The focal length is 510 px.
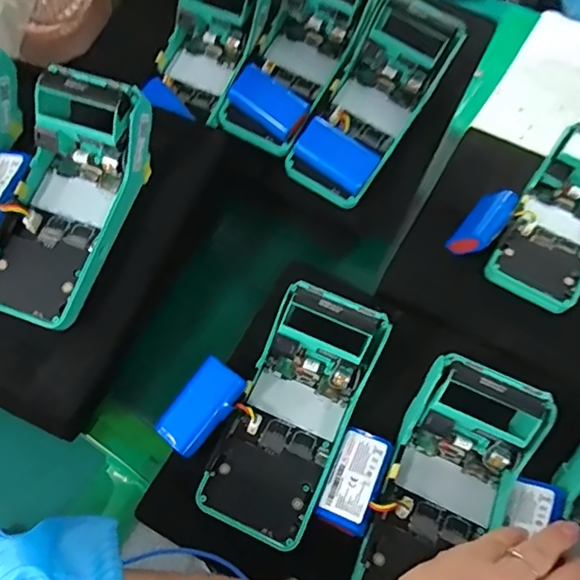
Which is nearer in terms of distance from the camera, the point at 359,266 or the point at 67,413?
the point at 67,413

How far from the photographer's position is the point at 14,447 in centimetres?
43.0

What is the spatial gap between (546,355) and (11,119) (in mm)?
483

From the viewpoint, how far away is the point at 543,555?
0.30 meters

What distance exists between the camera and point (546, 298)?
1.490 feet

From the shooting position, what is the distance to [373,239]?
19.11 inches

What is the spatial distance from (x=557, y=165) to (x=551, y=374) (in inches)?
7.51

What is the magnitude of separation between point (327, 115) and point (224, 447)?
311 mm

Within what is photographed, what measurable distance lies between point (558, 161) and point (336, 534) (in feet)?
1.27

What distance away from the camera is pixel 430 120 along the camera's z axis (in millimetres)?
503

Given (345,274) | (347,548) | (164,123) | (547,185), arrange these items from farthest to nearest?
1. (547,185)
2. (345,274)
3. (164,123)
4. (347,548)

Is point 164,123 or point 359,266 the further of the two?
point 359,266

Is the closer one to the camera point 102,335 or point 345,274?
point 102,335

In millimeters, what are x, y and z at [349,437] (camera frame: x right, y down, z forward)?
(40, 104, 358)

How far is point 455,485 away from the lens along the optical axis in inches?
14.07

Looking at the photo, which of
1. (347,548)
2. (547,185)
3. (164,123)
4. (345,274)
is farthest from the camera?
(547,185)

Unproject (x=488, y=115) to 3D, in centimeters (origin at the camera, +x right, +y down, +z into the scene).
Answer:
(22.2, -19.6, 63.8)

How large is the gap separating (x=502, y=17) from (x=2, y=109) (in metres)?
0.66

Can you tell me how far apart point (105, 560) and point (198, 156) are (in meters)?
0.28

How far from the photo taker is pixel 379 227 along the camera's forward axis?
1.596 ft

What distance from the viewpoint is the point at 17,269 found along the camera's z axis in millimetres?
346

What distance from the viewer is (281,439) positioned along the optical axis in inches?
13.95

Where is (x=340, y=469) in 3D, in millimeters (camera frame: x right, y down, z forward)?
(33, 122, 343)
